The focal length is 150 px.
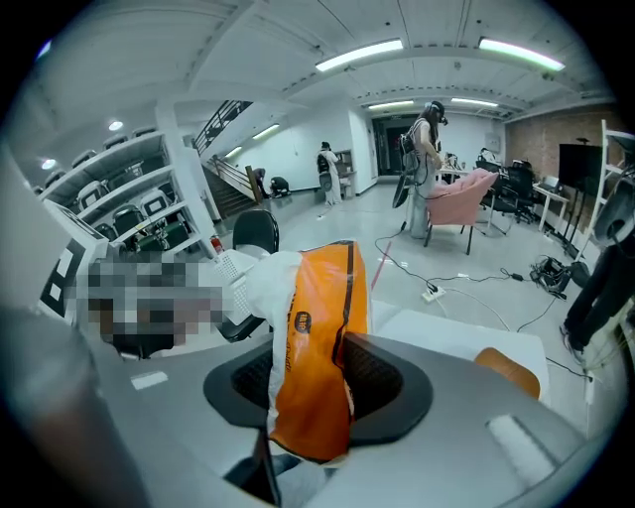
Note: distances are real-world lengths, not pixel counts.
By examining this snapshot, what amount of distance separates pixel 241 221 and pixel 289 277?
0.829m

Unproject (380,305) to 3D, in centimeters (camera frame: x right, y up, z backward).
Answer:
(23.5, -17.4, -53.0)

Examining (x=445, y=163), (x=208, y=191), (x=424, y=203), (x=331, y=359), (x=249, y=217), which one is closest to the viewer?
(x=331, y=359)

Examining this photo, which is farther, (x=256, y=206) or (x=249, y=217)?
(x=256, y=206)

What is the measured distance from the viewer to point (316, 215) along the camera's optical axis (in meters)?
3.042

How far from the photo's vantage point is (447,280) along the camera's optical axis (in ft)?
3.340

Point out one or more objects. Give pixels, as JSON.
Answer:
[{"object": "orange-and-white plastic bag", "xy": [317, 317]}]

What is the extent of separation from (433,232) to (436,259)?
0.636 m

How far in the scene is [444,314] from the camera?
806 mm

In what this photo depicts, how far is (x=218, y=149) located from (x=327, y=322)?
22.737 feet

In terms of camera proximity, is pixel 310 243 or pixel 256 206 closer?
pixel 310 243

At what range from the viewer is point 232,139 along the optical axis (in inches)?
158.87

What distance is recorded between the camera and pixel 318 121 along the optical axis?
324.6 cm

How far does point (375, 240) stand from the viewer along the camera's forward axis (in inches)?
70.28

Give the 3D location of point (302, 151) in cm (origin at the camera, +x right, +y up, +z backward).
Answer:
(-48.8, 329.0, -398.7)

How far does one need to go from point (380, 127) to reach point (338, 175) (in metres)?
3.275

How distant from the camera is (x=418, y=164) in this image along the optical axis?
1229 mm

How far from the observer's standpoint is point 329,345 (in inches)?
3.35
